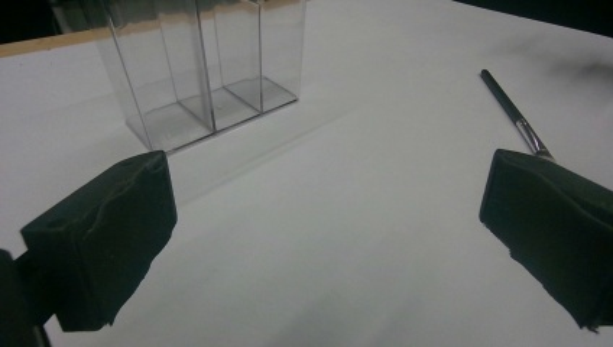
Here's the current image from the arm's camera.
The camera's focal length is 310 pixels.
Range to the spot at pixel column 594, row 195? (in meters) 0.061 m
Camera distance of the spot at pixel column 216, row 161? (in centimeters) 20.3 cm
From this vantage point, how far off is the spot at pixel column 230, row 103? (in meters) 0.217 m
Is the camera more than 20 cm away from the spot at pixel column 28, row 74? yes
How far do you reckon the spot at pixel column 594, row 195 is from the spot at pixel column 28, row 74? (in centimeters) 38.1 cm
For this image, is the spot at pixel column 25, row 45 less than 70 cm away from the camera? yes
